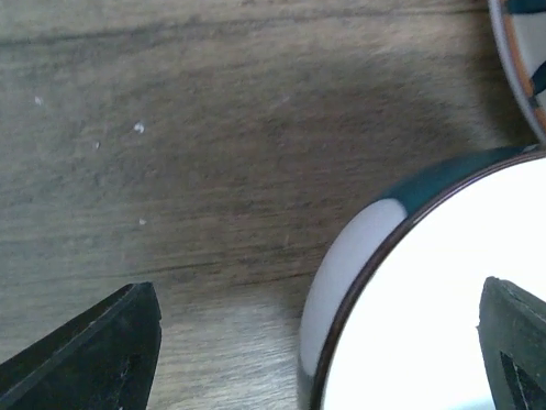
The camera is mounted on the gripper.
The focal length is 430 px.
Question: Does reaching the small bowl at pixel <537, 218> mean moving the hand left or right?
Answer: I'd say right.

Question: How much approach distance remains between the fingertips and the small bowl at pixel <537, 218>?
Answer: Estimated 0.7in.

